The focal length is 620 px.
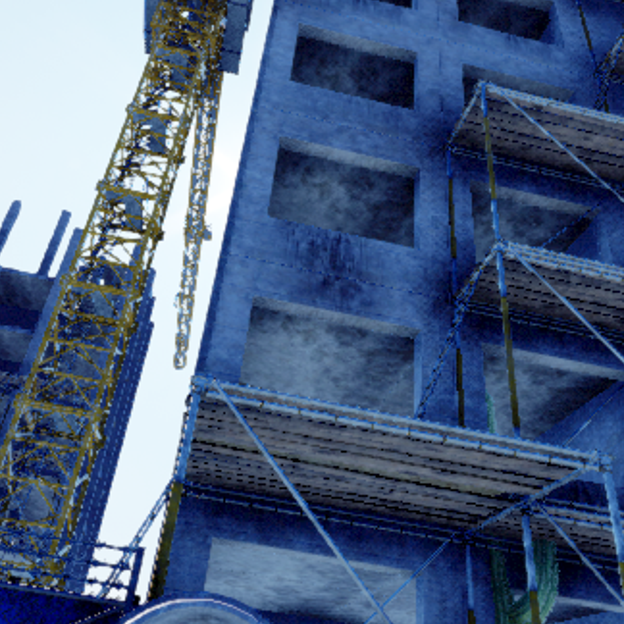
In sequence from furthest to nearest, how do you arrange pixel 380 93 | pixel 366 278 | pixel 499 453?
pixel 380 93 > pixel 366 278 > pixel 499 453

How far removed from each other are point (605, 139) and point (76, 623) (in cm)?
1276

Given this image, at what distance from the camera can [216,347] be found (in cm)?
950

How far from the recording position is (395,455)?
6648mm

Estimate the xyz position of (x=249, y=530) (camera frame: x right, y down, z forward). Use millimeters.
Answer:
(-856, 2943, 8067)

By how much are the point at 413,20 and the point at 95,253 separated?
14.7 m

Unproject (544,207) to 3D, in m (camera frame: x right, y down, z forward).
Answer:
(4.87, -2.18, 13.61)

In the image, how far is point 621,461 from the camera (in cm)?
1173

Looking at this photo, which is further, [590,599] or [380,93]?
[380,93]

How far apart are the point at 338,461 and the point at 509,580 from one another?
3.57 metres

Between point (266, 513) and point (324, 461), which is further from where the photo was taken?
point (266, 513)

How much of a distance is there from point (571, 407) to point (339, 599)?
6.37 metres

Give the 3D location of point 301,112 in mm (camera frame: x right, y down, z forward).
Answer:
(-268, -4114, 13098)

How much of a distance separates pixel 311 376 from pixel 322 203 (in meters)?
4.17

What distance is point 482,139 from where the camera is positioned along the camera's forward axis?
13.0m

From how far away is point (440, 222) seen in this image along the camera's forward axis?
12224 mm

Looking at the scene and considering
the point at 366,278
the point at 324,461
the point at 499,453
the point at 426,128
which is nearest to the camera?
the point at 499,453

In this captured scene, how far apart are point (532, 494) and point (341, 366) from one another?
6.07 m

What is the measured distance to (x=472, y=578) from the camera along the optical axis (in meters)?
8.45

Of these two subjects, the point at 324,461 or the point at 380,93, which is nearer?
the point at 324,461

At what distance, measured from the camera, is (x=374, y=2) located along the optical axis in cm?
1610

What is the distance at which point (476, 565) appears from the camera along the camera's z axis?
28.1ft

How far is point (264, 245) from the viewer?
10.9 metres
